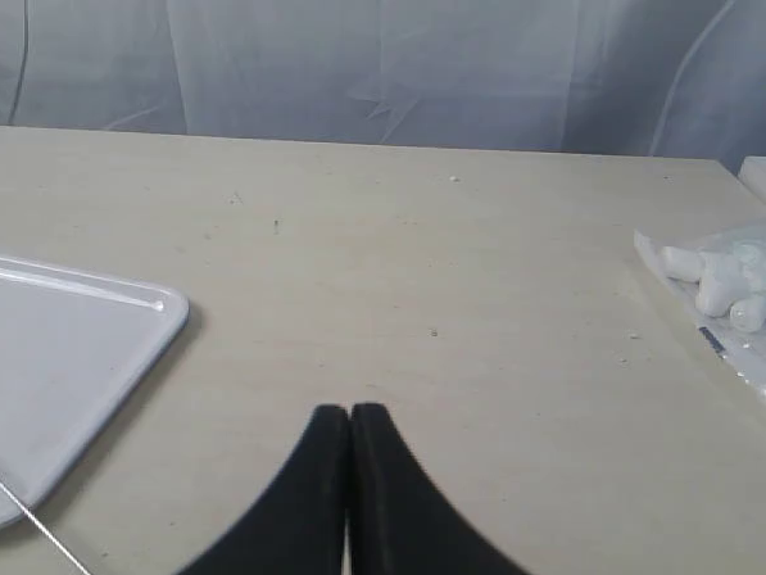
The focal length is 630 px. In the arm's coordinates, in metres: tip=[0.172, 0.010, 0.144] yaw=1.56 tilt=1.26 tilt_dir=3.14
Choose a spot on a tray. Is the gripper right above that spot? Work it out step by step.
Tray: at (51, 343)
Going straight down, the gripper lands: below the picture
Gap right in the picture ≈ -0.182 m
Gap up in the picture ≈ 0.211 m
Picture right, in the arm's axes = (cos(yaw), sin(yaw)) = (cos(1.56), sin(1.56)) = (0.011, 1.000)
Picture up, in the arm's axes = (-sin(yaw), cos(yaw)) = (-1.000, 0.011)
Move = gap right × picture right + gap up × picture up = -0.182 × (0.011, 1.000) + 0.211 × (-1.000, 0.011) = (-0.213, -0.180) m
New position = tip + move = (0.172, 0.010) + (-0.213, -0.180) = (-0.041, -0.170) m
Length of the move = √((-0.213)² + (-0.180)²) = 0.279 m
Lined up (within 0.02 m)? 0.279 ≥ 0.02, so no
